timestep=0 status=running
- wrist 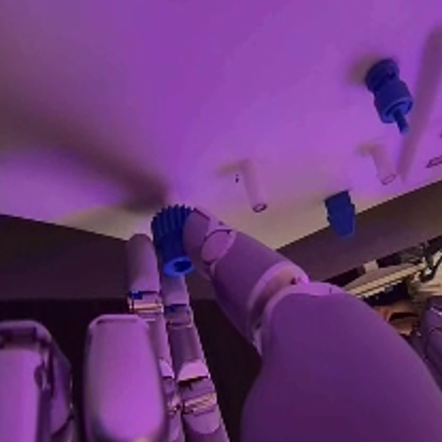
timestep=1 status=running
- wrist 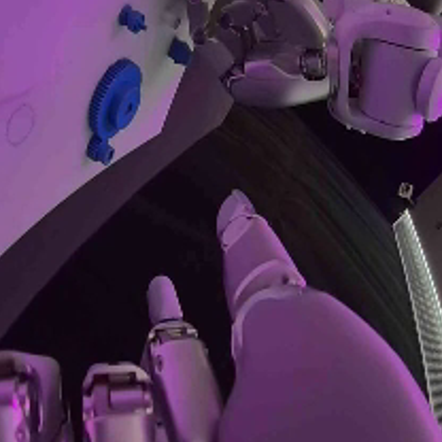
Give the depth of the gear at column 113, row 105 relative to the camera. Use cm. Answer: I'd estimate 24.4 cm.
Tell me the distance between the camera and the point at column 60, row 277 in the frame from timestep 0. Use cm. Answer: Looks like 19.3 cm.
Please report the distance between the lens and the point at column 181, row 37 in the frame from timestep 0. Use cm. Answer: The point at column 181, row 37 in the frame from timestep 0 sits about 7.5 cm away.
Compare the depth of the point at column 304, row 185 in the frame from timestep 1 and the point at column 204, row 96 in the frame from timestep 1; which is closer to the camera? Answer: The point at column 204, row 96 in the frame from timestep 1 is closest.
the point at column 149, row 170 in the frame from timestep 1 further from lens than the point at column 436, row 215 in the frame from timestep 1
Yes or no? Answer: No
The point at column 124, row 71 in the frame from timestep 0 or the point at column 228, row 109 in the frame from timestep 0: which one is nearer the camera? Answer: I'd say the point at column 124, row 71 in the frame from timestep 0.
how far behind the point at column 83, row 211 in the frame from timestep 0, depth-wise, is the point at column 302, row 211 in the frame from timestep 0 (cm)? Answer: by 8.7 cm
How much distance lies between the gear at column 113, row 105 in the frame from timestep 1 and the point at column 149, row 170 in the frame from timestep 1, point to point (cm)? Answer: Straight line: 27.1 cm.
